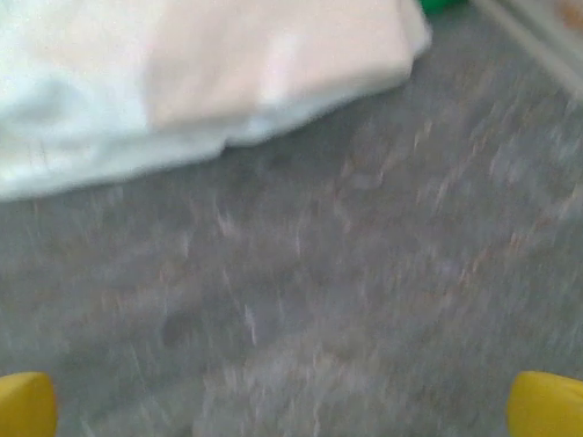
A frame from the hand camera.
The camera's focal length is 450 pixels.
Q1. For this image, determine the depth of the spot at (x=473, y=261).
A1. 6.6 inches from the camera.

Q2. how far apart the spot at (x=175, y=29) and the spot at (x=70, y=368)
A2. That's roughly 4.9 inches.

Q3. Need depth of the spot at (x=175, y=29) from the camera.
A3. The camera is 6.3 inches from the spot at (x=175, y=29).

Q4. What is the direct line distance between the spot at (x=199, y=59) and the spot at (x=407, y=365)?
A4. Straight line: 5.0 inches.

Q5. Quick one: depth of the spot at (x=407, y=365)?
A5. That's 5.9 inches.

